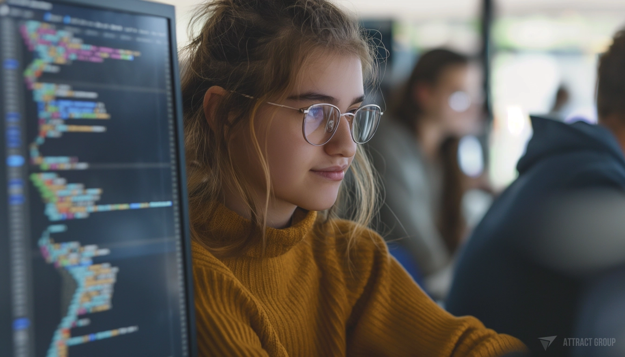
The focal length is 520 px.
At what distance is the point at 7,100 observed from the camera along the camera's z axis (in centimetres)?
52

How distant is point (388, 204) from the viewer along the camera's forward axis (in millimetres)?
2600

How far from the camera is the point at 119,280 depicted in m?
0.60

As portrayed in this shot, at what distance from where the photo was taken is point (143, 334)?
62 centimetres

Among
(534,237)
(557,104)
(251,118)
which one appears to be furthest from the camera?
(557,104)

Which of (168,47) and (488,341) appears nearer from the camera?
(168,47)

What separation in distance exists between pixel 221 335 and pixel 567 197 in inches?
34.2

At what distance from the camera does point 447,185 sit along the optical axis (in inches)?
117

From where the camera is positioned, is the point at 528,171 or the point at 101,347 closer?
the point at 101,347

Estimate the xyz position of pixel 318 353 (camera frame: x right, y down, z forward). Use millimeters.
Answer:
(12, 345, 1021)

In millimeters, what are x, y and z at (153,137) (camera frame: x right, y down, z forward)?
(-194, -50, 630)

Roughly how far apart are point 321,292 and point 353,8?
1.99 ft

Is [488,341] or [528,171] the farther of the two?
[528,171]

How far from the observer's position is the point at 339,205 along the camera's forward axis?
1.26 metres

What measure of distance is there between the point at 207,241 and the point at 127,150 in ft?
1.07

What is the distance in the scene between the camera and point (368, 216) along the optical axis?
47.9 inches

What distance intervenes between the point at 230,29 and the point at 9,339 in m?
0.63

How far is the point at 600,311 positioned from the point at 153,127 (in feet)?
3.20

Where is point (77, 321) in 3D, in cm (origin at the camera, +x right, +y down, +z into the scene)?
(-26, 16, 57)

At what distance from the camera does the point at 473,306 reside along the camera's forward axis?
1333 mm

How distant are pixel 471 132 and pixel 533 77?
95 cm

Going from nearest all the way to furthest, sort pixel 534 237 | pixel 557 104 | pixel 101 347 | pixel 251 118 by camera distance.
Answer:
1. pixel 101 347
2. pixel 251 118
3. pixel 534 237
4. pixel 557 104

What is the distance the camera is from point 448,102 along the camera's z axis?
108 inches
